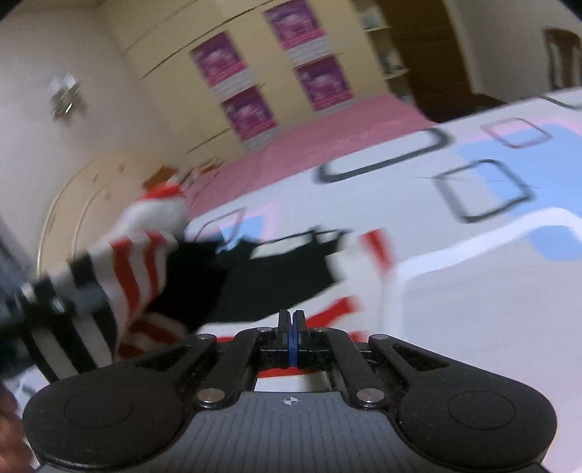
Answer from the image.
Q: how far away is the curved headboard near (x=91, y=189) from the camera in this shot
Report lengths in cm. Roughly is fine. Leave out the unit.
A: 133
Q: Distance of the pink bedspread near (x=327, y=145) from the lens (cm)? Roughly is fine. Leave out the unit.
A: 126
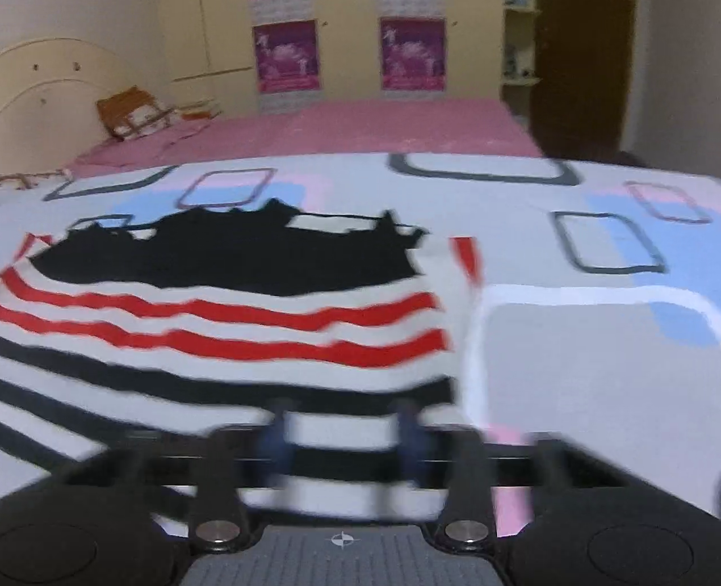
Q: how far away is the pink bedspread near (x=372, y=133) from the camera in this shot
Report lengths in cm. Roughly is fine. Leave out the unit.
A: 144
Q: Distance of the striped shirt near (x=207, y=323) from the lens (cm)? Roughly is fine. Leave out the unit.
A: 26
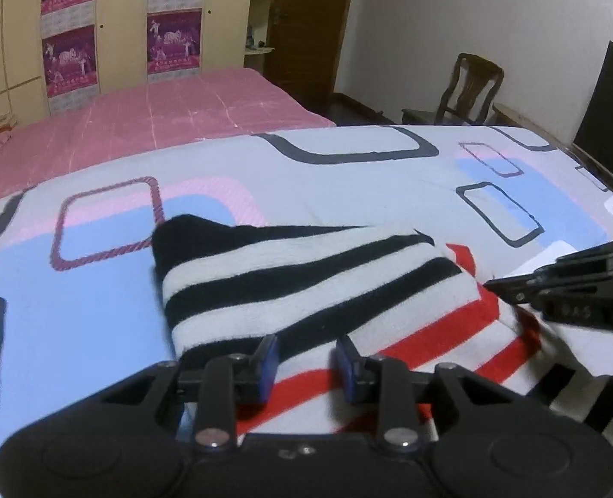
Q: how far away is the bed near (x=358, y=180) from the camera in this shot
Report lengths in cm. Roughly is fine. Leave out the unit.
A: 33
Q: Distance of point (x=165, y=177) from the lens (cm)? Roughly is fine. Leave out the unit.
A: 30
